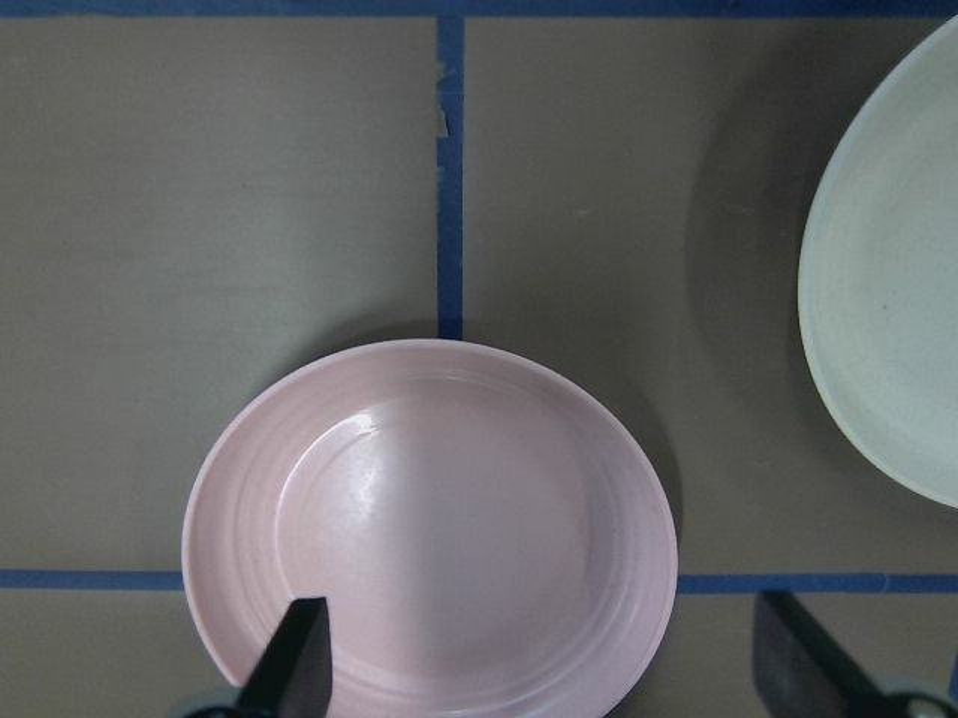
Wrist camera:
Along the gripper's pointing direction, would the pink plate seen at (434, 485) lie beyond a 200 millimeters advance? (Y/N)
N
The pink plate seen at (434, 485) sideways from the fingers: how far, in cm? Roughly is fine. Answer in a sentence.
The lateral shift required before the jaws line up with the pink plate seen at (434, 485) is 3 centimeters to the left.
